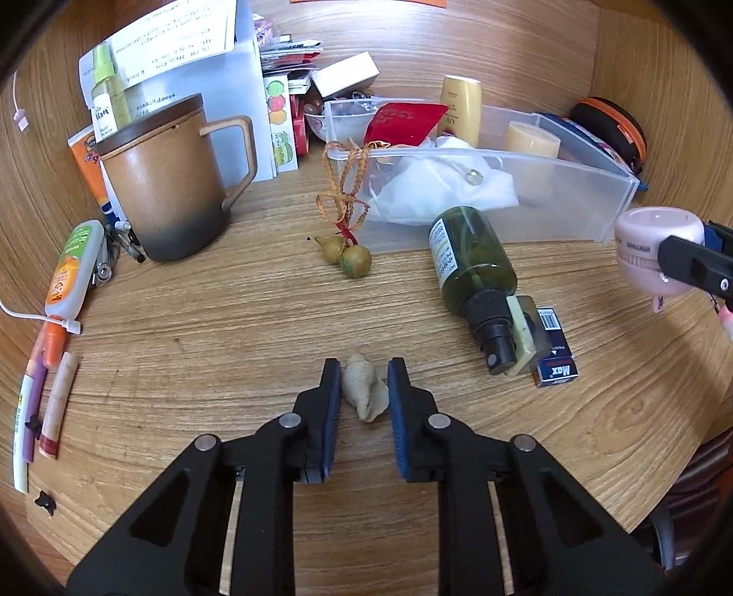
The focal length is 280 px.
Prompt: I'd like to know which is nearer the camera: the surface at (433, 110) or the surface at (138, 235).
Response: the surface at (138, 235)

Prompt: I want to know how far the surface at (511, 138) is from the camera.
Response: 20.4 cm

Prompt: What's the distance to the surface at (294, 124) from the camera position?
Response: 24.8 cm

